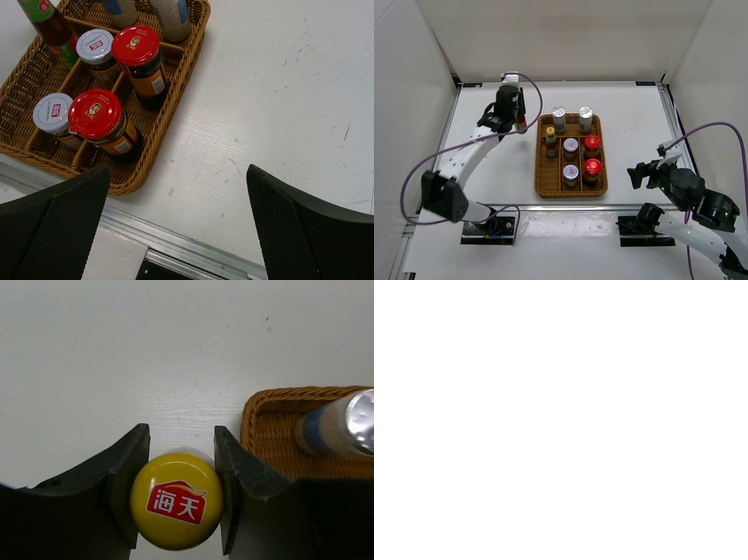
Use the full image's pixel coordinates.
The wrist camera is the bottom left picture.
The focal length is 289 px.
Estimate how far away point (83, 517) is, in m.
0.061
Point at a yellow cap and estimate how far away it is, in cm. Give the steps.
Pixel: (176, 501)
Edge pixels: (164, 454), (188, 547)
Size in pixels = √((188 - 164)² + (547 - 454)²) = 96 px
Real size ≈ 3.1 cm
Depth = focal length · real size / size in pixels = 289 · 3.1 / 96 = 9.3 cm
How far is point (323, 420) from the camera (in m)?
0.290
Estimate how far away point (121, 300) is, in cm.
44.8
